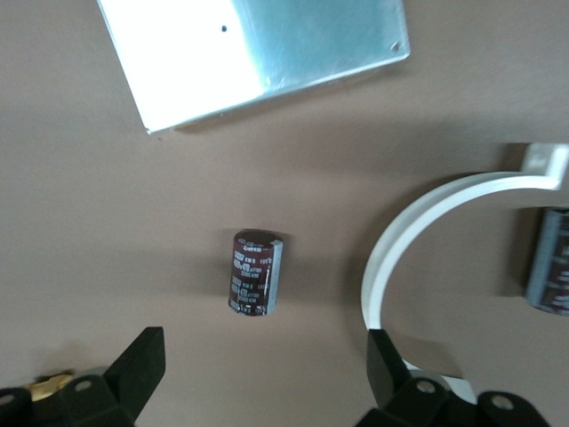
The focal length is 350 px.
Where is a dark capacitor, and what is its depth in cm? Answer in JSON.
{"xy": [254, 273], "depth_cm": 20.0}
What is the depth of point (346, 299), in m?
0.236
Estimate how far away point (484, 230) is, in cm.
22.2
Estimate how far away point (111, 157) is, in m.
0.209
